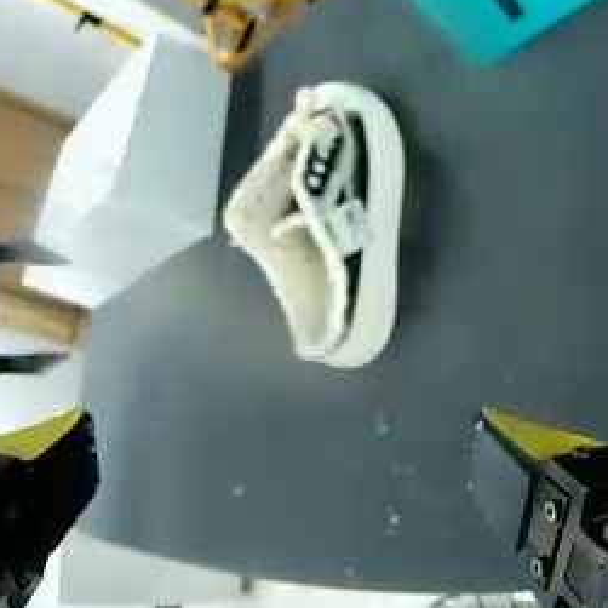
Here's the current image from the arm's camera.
### Set the gripper width for the shoe at (316,211): how wide is it, in cm?
14 centimetres

